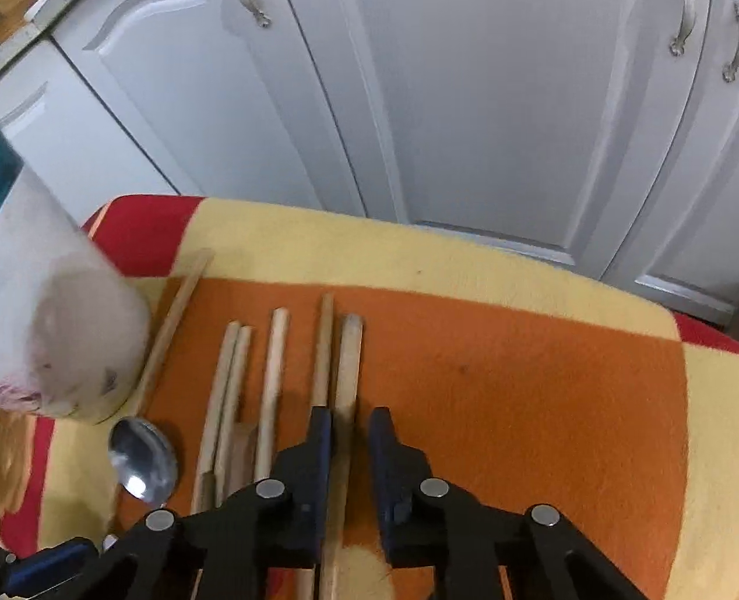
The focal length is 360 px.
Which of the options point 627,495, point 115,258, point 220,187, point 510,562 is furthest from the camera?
point 220,187

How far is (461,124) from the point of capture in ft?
1.32

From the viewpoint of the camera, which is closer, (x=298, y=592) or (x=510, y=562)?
(x=510, y=562)

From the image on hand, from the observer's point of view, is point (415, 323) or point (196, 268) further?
point (196, 268)

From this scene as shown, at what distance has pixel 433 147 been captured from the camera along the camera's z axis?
0.45m

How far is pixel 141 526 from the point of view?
0.182 ft

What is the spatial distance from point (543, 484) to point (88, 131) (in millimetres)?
780

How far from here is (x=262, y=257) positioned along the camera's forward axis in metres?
0.17

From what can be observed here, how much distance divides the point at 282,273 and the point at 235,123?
1.516 ft

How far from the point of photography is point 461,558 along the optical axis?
55 mm

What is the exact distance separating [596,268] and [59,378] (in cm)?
69.8

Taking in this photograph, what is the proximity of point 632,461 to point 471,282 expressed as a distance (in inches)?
3.87

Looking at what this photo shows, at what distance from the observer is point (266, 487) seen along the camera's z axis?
0.249 feet

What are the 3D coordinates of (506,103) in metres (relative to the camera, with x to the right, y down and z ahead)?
(0.161, -0.228, 0.348)

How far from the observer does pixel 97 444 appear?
0.469ft

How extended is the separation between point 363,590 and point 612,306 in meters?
0.15

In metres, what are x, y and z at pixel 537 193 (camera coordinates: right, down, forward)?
(0.240, -0.155, 0.457)

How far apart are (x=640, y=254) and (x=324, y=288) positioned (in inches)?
22.14

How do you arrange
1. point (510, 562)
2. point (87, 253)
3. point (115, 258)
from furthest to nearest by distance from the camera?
point (115, 258), point (87, 253), point (510, 562)

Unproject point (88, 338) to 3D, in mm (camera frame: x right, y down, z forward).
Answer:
(-123, 14, 122)

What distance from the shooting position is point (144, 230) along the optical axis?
213 millimetres

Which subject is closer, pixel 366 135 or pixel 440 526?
pixel 440 526

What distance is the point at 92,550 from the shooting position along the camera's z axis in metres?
0.10
